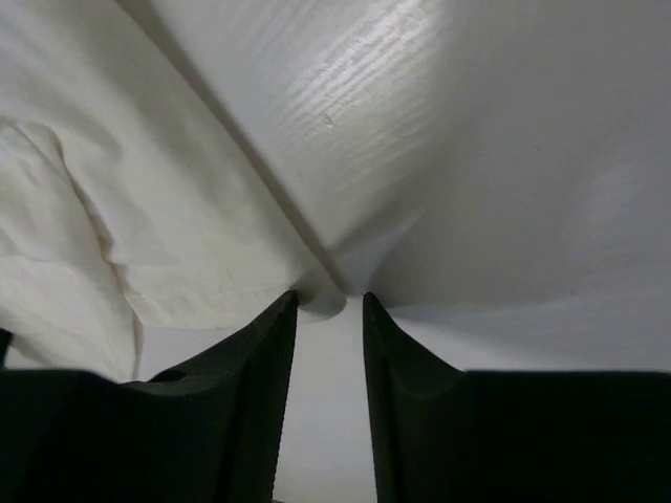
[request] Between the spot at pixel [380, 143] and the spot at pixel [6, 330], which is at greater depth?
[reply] spot at pixel [6, 330]
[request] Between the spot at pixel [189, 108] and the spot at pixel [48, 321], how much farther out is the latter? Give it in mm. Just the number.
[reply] 228
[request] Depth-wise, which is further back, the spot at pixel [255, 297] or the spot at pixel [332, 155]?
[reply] spot at pixel [255, 297]
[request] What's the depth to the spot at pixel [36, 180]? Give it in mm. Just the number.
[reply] 170
